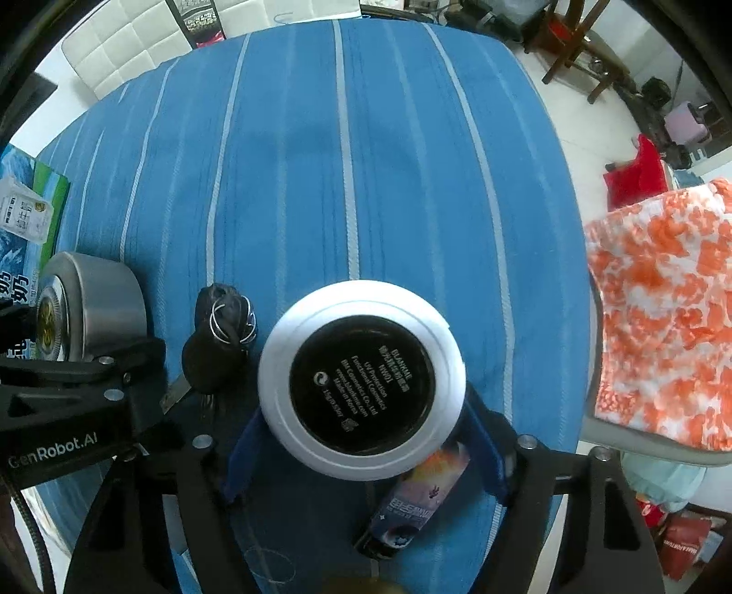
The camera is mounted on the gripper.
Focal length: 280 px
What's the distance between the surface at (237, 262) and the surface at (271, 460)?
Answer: about 8.9 centimeters
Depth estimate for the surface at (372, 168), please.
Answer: about 11.6 centimeters
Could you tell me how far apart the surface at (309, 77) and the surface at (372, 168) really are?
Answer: about 7.8 centimeters
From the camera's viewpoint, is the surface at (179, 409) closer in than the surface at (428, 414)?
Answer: no
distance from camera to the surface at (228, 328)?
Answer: about 10.3 centimeters
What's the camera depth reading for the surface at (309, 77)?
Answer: about 11.9 centimeters
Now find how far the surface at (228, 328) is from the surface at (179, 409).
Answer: about 5.2 centimeters
